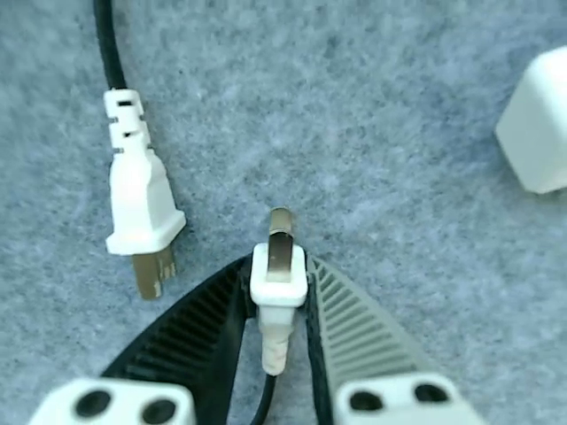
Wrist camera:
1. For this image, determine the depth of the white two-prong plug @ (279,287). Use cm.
11.1 cm
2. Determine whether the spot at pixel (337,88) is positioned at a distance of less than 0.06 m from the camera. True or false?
False
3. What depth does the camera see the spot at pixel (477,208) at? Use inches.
4.5 in
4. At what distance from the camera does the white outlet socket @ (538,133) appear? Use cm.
8.7 cm
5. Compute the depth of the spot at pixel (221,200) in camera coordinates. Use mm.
117 mm
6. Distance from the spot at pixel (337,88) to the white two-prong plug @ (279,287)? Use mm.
55 mm
